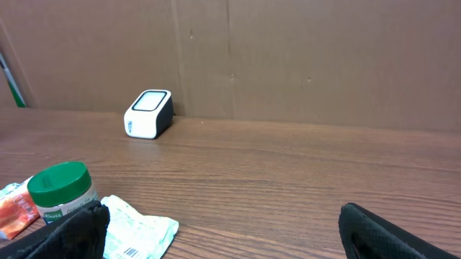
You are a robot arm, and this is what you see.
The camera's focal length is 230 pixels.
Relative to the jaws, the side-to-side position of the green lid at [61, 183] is 8.1 inches left.
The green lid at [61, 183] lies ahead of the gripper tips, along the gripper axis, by 6.2 inches.
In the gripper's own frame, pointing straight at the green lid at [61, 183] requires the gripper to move down.
